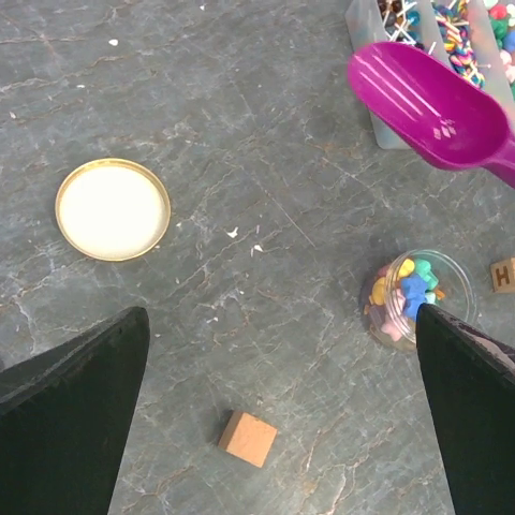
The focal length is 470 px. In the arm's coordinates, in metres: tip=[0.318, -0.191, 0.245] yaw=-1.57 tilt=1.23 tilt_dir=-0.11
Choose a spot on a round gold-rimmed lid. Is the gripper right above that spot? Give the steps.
Round gold-rimmed lid: at (113, 210)
Spot straight below the gripper: (191, 376)
Gap right in the image ≈ -0.071 m
Gap up in the image ≈ 0.126 m
Image right, in the arm's axes = (cos(yaw), sin(yaw)) = (cos(-1.57), sin(-1.57)) = (0.001, -1.000)
Image up, in the arm's axes = (-sin(yaw), cos(yaw)) = (1.000, 0.001)
Move = gap right × image right + gap up × image up = -0.071 × (0.001, -1.000) + 0.126 × (1.000, 0.001) = (0.126, 0.071) m
Goal = tip + move = (0.318, -0.191) + (0.126, 0.071) = (0.444, -0.120) m
Distance to move = √(0.126² + 0.071²) = 0.145 m
Lined up (within 0.02 m)? 0.145 ≥ 0.02, so no
